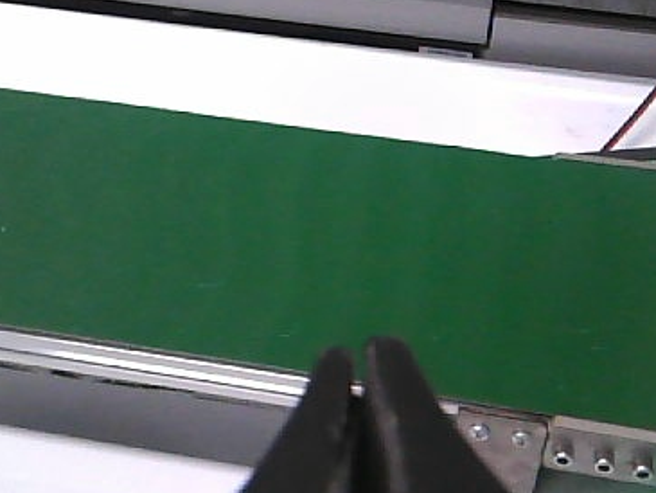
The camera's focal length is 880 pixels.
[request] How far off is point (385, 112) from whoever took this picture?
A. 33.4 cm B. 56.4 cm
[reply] B
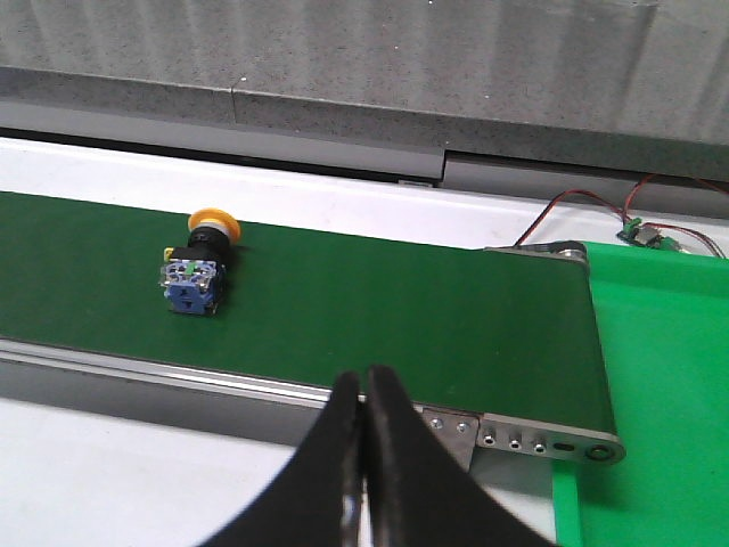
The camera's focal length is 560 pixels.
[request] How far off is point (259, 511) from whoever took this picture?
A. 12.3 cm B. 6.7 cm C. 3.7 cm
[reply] B
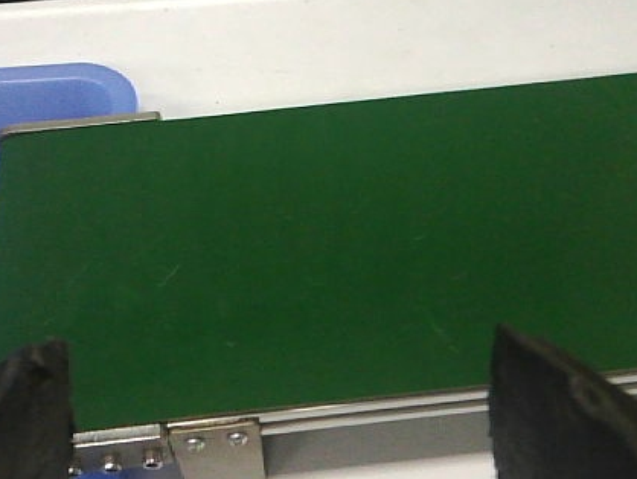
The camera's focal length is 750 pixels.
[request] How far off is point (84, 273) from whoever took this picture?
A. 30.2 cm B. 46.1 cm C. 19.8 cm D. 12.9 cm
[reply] A
